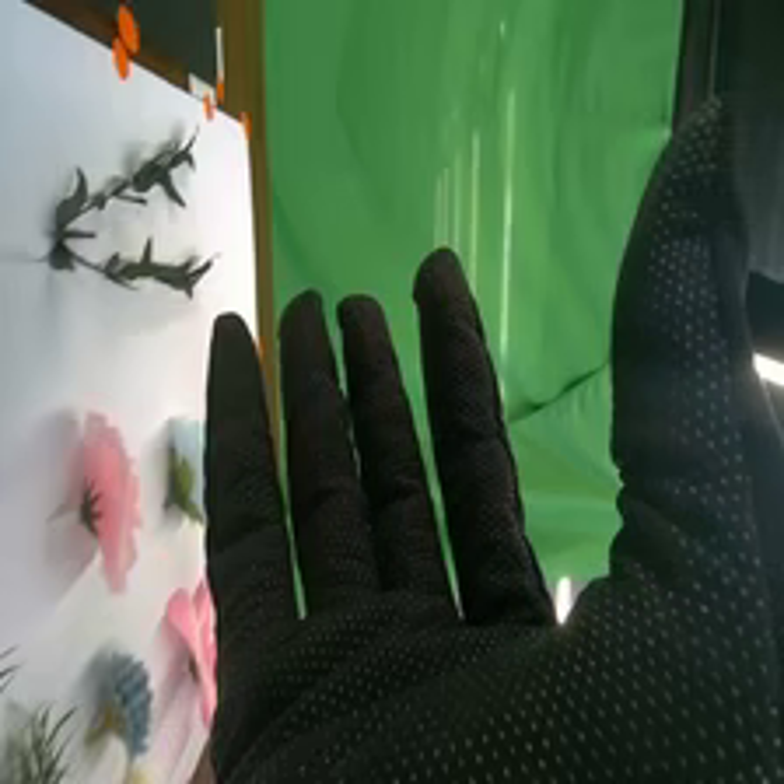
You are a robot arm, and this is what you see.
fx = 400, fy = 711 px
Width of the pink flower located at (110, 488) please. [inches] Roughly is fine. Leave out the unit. 1
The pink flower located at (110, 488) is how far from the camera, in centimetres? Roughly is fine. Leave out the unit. 20
